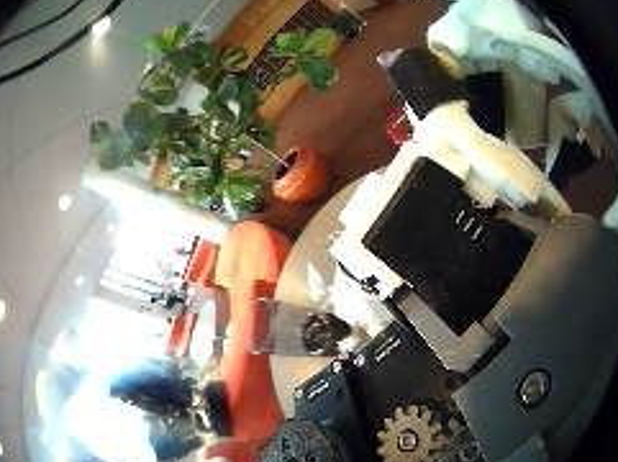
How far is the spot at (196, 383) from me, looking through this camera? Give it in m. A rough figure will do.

0.23 m

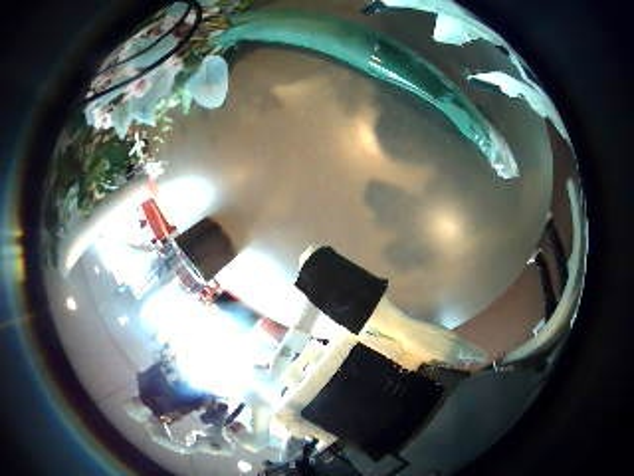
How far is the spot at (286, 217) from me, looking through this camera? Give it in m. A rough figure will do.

0.18 m

